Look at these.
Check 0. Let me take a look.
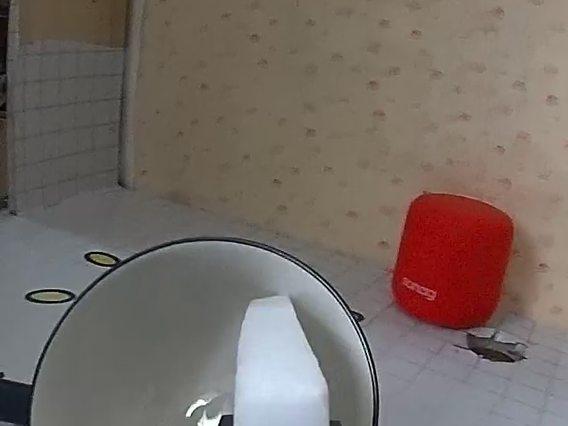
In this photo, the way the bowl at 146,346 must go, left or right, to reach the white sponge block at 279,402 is right.
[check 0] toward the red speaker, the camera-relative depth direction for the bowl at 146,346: farther
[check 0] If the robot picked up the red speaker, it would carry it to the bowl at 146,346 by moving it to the left in the frame.
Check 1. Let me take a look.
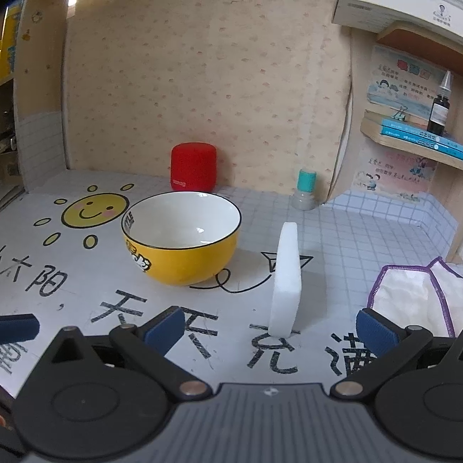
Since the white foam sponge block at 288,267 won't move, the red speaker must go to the right in the image to meet it.
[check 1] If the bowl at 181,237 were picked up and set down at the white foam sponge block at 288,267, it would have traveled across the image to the right.
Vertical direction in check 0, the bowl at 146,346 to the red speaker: up.
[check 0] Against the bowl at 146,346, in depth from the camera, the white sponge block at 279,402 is closer.
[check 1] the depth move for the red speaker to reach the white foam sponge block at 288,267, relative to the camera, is closer
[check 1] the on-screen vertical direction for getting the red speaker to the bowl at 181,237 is down
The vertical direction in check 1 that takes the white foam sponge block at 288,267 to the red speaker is up.
